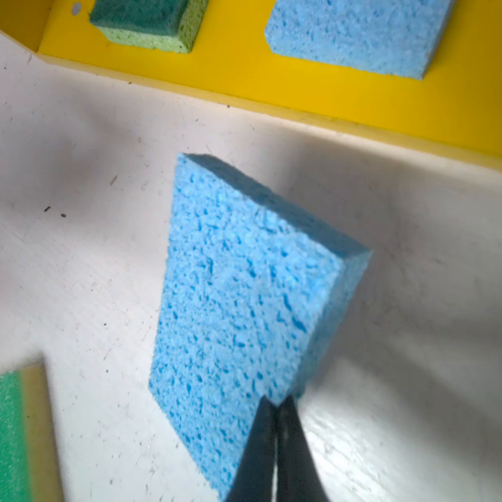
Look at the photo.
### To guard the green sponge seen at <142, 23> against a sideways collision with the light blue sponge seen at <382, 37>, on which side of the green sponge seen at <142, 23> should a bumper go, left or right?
Right.

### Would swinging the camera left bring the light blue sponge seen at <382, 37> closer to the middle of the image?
No.

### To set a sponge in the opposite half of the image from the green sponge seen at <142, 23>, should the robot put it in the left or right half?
Right.

